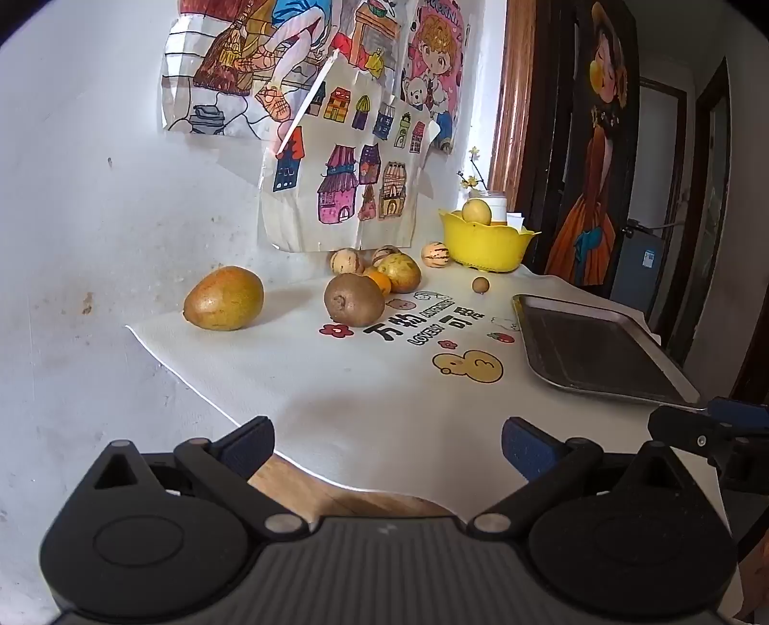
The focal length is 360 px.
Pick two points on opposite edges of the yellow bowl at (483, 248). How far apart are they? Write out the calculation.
Real size: about 16.5 cm
Edges: (443, 236), (524, 254)
Apparent size = sqrt((524 - 443)^2 + (254 - 236)^2) = 83 px
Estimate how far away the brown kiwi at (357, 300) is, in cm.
33.3
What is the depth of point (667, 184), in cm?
175.9
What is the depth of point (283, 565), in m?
0.047
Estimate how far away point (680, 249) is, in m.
1.799
